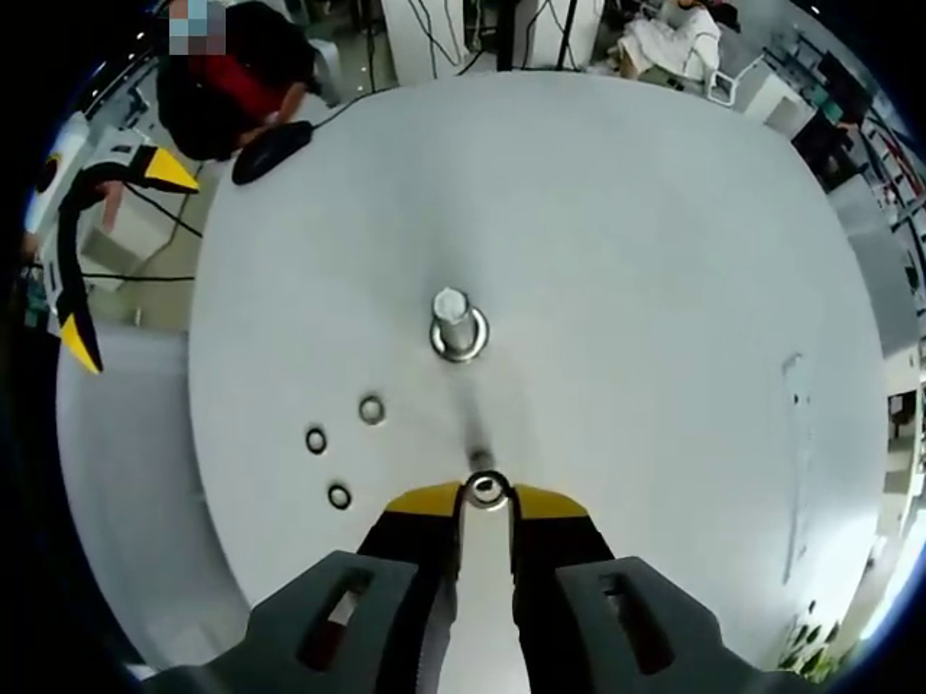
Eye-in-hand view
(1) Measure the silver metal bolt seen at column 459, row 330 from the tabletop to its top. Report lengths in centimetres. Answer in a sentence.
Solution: The silver metal bolt seen at column 459, row 330 rises 7 cm from the tabletop.
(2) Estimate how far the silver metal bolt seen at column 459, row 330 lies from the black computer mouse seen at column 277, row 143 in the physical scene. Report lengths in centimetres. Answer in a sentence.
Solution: distance from the black computer mouse seen at column 277, row 143 to the silver metal bolt seen at column 459, row 330 is roughly 31 cm
